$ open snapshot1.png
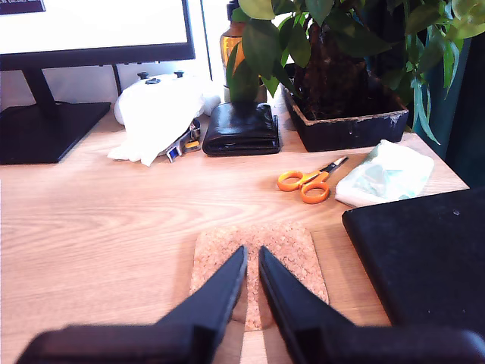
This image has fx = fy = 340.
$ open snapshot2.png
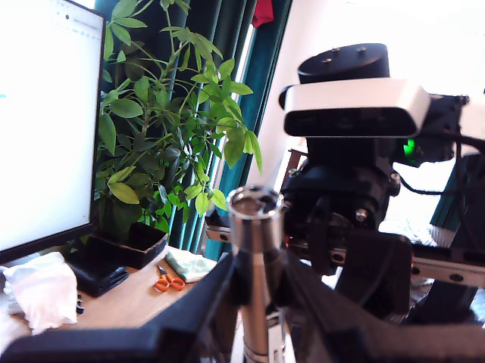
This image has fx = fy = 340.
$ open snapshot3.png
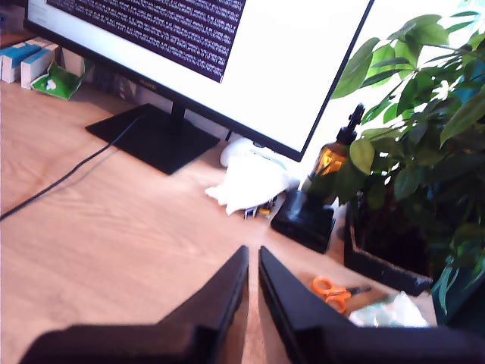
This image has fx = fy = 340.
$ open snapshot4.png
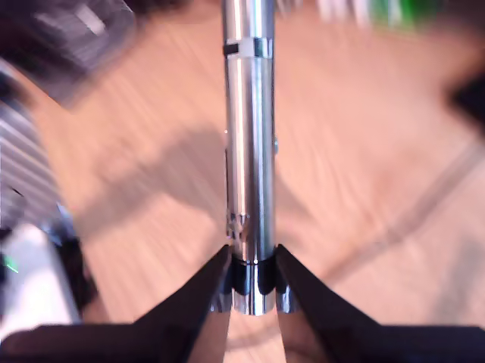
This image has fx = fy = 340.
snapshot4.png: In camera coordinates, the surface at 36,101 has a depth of 62.5 cm.
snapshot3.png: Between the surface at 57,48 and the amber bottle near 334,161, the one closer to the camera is the amber bottle near 334,161.
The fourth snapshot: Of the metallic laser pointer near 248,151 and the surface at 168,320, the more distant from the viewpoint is the metallic laser pointer near 248,151.
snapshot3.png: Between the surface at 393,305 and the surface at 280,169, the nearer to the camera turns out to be the surface at 393,305.
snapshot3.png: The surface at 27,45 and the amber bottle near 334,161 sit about 65.7 cm from each other.
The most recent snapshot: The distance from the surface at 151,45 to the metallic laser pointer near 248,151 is 55.5 cm.
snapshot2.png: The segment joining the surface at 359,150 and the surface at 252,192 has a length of 15.4 cm.
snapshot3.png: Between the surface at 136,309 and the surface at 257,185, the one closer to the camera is the surface at 136,309.
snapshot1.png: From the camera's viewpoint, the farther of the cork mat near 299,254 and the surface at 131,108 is the surface at 131,108.
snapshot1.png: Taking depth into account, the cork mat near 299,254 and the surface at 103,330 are 23.7 cm apart.
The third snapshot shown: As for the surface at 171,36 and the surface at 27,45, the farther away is the surface at 27,45.
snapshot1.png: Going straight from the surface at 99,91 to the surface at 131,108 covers 19.4 cm.
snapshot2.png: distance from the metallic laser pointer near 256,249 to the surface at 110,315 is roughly 53.4 cm
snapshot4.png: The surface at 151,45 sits 59.3 cm from the camera.
